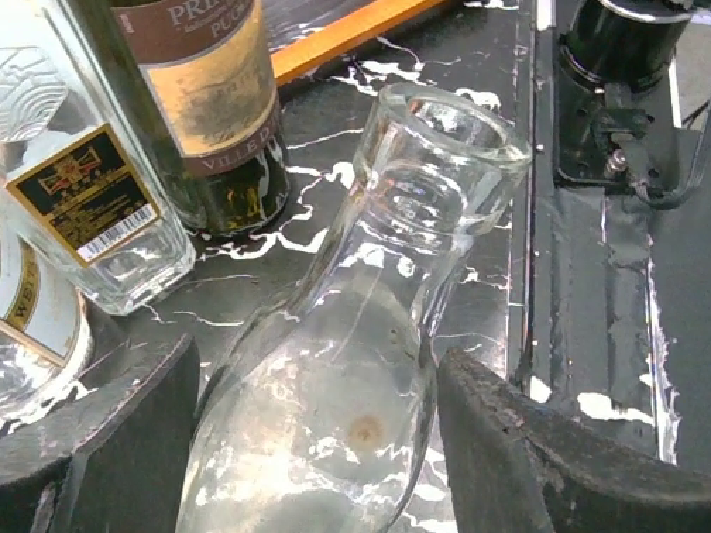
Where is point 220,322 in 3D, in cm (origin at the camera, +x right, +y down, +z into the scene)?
(-7.5, 3.1, 33.6)

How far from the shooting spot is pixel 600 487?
6.6 centimetres

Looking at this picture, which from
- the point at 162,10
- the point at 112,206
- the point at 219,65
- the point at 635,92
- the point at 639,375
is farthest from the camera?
the point at 635,92

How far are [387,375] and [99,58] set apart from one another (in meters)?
0.17

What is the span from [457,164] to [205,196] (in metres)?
0.23

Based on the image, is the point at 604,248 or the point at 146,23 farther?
the point at 604,248

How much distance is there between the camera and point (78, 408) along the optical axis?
9.9cm

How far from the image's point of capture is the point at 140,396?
106 millimetres

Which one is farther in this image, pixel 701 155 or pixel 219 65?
pixel 701 155

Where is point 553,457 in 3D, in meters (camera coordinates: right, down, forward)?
(0.026, 0.026, 0.082)

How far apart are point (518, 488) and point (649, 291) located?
0.938ft

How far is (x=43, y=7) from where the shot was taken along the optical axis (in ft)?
0.62

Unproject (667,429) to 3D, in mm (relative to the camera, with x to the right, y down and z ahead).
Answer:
(154, 81, 306)

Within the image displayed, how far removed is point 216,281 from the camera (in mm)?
347

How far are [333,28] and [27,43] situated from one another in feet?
0.80

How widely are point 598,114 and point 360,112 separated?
147 millimetres

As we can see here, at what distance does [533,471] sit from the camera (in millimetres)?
83

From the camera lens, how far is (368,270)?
0.12m

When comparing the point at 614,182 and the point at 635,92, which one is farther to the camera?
the point at 635,92

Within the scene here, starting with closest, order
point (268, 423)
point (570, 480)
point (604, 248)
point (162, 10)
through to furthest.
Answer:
point (570, 480), point (268, 423), point (162, 10), point (604, 248)

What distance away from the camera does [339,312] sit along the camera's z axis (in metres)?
0.12

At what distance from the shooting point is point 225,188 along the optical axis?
12.11 inches

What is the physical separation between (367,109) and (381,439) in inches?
11.97
